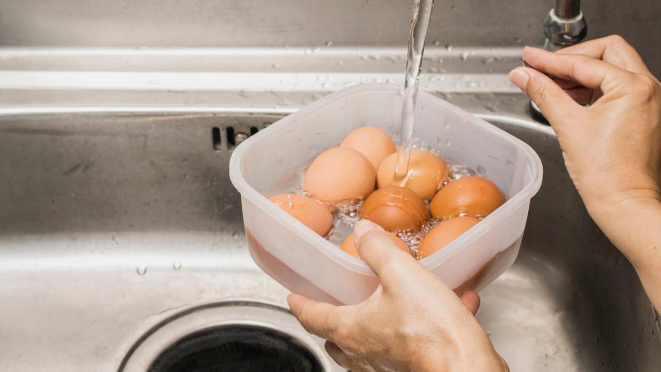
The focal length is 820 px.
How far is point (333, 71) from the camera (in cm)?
79.1
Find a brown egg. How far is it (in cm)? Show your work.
Pixel: (466, 198)
Endpoints: (429, 204), (502, 192)
Span in the image = sqrt((502 - 429)^2 + (204 - 192)^2) = 74 px
Physical span: about 5.4 cm
Distance from the camera = focal length * physical span / span in the image = 820 * 5.4 / 74 = 59.8 cm
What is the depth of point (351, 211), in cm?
63.0
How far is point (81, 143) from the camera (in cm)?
74.9
